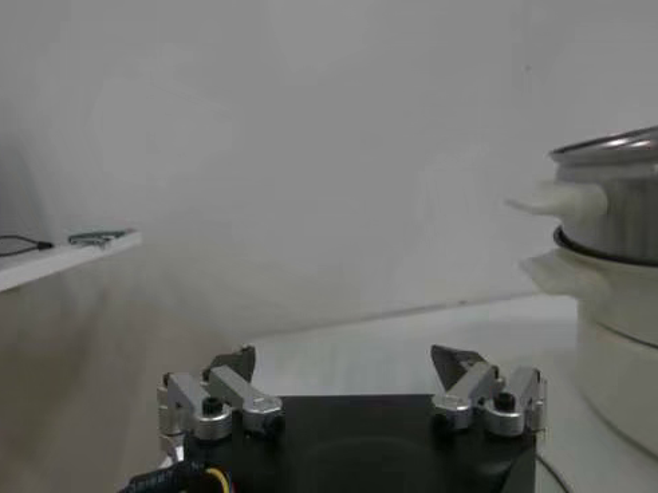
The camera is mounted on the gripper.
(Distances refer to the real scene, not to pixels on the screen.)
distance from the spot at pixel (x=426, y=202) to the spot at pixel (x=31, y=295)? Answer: Approximately 71.3 cm
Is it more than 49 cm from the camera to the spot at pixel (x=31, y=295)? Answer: Yep
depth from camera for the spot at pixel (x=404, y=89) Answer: Approximately 64.4 cm
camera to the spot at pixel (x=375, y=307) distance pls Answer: Approximately 70.6 cm
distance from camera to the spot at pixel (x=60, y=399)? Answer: Approximately 81.4 cm
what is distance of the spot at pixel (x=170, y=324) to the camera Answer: Approximately 75.7 cm
